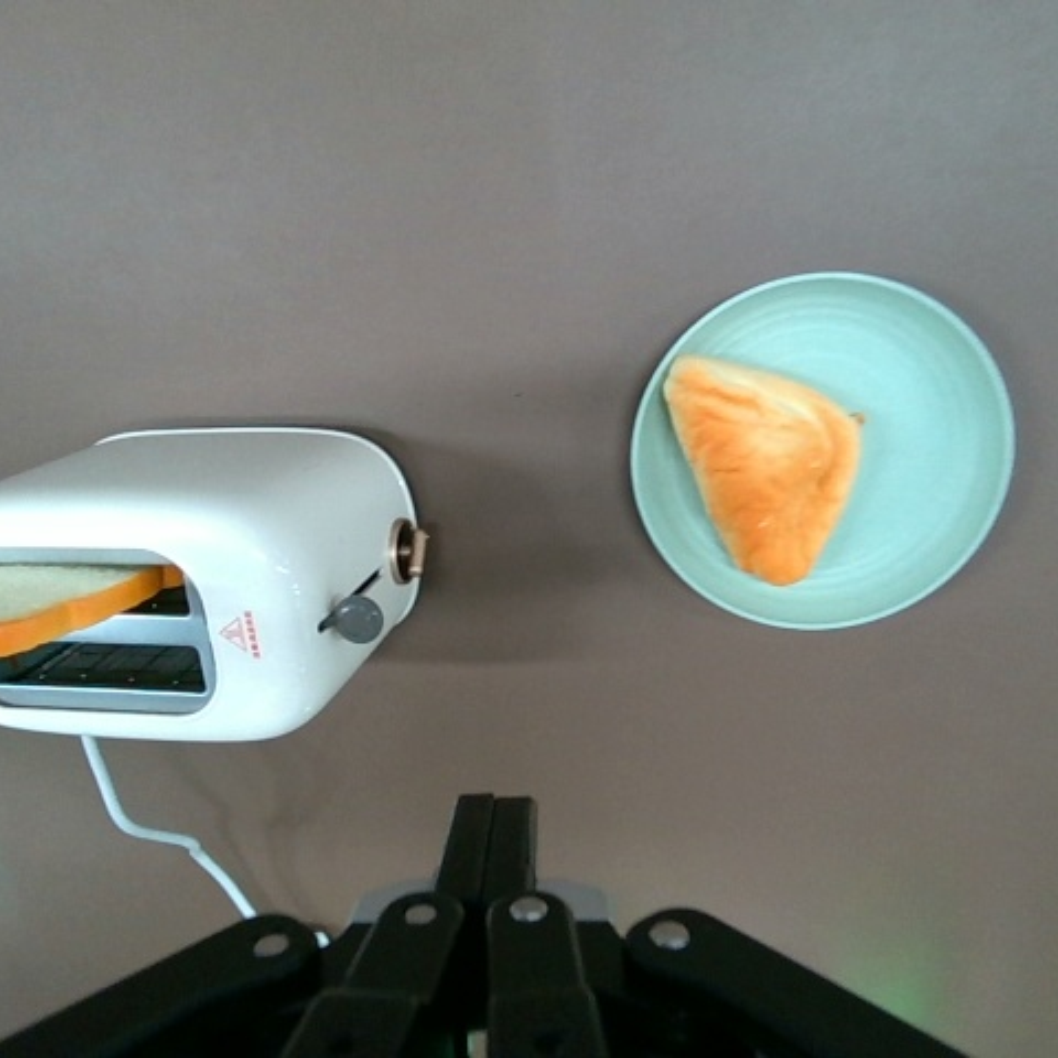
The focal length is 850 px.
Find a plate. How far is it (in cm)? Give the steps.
Location: (867, 340)
Edge pixels: (631, 451), (1012, 451)
Apparent size = 1012 - 631 = 381 px
Real size ~ 20.4 cm
Distance from the camera = focal length * real size / apparent size = 850 * 20.4 / 381 = 45.5 cm
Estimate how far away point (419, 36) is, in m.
0.450
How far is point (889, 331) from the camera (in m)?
0.449
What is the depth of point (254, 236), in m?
0.501
